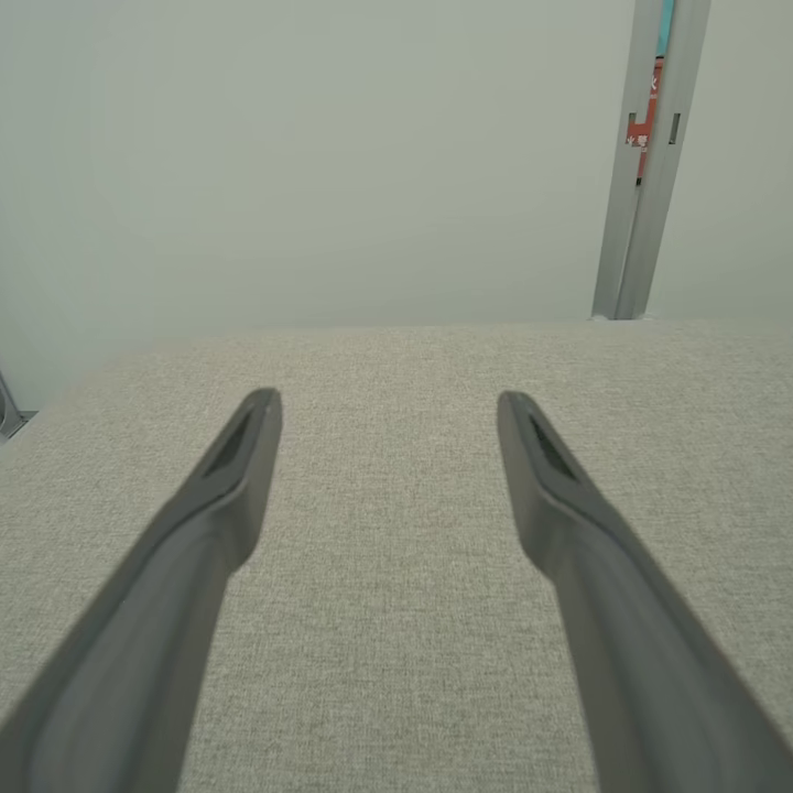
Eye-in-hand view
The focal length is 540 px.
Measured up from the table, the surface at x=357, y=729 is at 0.000 metres.
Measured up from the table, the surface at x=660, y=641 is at 0.141 metres.
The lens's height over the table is 0.203 metres.
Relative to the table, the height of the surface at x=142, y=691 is 0.147 metres.
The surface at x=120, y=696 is 0.148 metres above the table.
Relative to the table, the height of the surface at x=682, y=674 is 0.141 metres.
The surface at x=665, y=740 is 0.139 metres above the table.
